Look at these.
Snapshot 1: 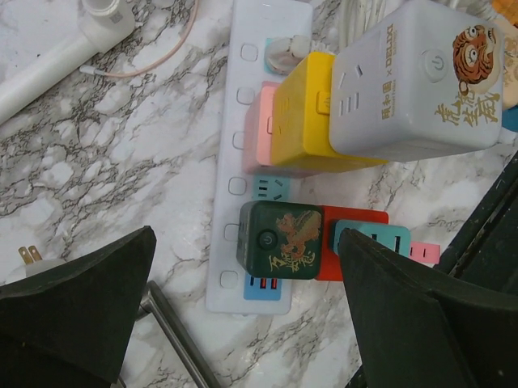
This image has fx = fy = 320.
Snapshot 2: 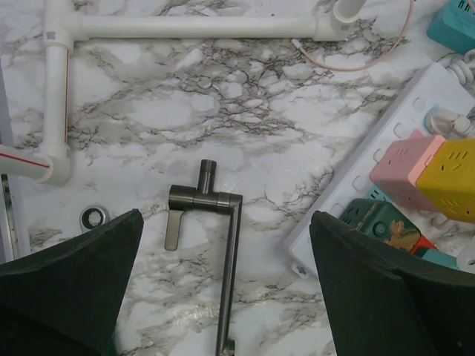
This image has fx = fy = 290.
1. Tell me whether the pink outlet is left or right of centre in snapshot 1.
Right
